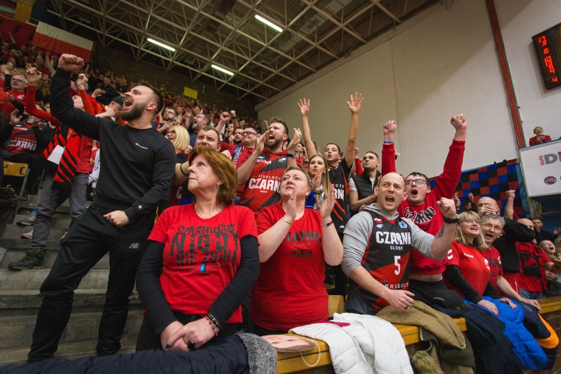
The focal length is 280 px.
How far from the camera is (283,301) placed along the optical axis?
5.09 ft

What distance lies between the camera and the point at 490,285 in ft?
8.63

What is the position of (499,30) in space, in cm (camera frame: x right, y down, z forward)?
(515, -368, 662)

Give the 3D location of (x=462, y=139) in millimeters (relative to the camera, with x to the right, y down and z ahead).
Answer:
(1665, -437, 2572)

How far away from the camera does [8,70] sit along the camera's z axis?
5477 mm

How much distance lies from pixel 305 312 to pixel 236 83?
45.4 feet

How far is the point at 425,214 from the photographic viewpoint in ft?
8.25

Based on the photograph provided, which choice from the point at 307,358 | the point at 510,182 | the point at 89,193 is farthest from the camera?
the point at 510,182

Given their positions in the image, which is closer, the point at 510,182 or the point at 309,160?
the point at 309,160

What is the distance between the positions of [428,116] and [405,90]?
121 cm

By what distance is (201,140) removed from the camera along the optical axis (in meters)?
2.42

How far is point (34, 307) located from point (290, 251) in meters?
1.80

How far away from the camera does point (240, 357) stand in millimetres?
1035

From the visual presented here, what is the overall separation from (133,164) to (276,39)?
10658 millimetres

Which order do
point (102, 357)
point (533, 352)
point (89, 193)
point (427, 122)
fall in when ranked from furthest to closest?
point (427, 122)
point (89, 193)
point (533, 352)
point (102, 357)

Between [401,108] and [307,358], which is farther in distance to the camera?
[401,108]

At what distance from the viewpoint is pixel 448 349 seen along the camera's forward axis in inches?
63.4

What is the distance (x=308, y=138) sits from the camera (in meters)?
3.07

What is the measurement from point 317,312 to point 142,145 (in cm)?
149

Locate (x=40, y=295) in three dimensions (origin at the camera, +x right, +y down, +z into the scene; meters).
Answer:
(-1.62, 0.73, 1.90)

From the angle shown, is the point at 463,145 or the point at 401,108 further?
the point at 401,108

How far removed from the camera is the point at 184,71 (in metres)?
13.3

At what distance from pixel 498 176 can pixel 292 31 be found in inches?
296
